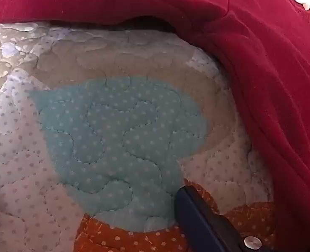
Which is the closer of the two, the spot at (14, 67) or the spot at (3, 217)?
[1] the spot at (3, 217)
[2] the spot at (14, 67)
1
The spot at (172, 76) — depth?
[1] 0.104 m
[2] 0.253 m
[3] 0.162 m
3
Depth reading at the spot at (193, 212)?
[1] 0.204 m
[2] 0.099 m
2
distance from camera to the spot at (137, 18)?
[1] 0.278 m
[2] 0.136 m
[3] 0.194 m
[4] 0.397 m
3
What's the range from the camera to the spot at (23, 76)?
[1] 0.134 m
[2] 0.202 m
1
Checking: how far is the spot at (23, 76) from the spot at (14, 67)?
0.011 m
What distance separates the spot at (213, 8) from the camera?
[1] 0.180 m
[2] 0.115 m
1
